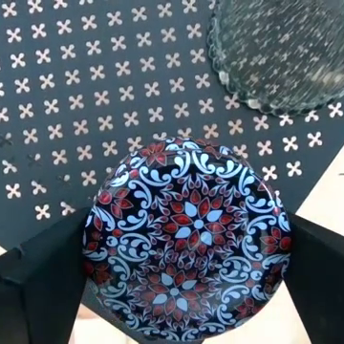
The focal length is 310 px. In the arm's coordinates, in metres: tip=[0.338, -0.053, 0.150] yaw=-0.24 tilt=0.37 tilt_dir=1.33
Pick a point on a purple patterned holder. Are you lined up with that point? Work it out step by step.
Purple patterned holder: at (187, 240)
Spot straight below the gripper: (186, 224)
Gap right in the image ~ -0.003 m
Gap up in the image ~ -0.001 m
Image right, in the arm's axes = (cos(yaw), sin(yaw)) = (cos(-0.24), sin(-0.24)) = (0.971, -0.238)
Image up, in the arm's axes = (-sin(yaw), cos(yaw)) = (0.238, 0.971)
Move = gap right * image right + gap up * image up = -0.003 * (0.971, -0.238) + (-0.001) * (0.238, 0.971) = (-0.003, 0.000) m
Goal = tip + move = (0.338, -0.053) + (-0.003, 0.000) = (0.335, -0.053) m
Distance to move = sqrt((-0.003)**2 + 0.000**2) = 0.003 m
Lined up (within 0.02 m)? 0.003 < 0.02, so yes
